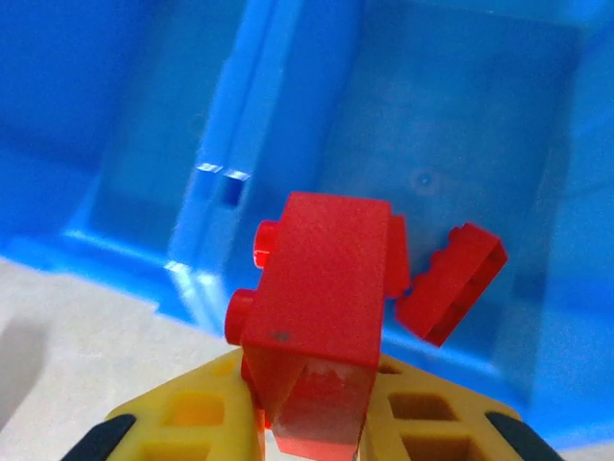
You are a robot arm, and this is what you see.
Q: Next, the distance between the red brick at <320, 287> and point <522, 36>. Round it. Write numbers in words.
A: twenty-five centimetres
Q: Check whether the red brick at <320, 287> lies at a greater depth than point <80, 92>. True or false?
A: false
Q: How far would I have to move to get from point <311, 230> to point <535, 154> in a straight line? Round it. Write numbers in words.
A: twenty centimetres
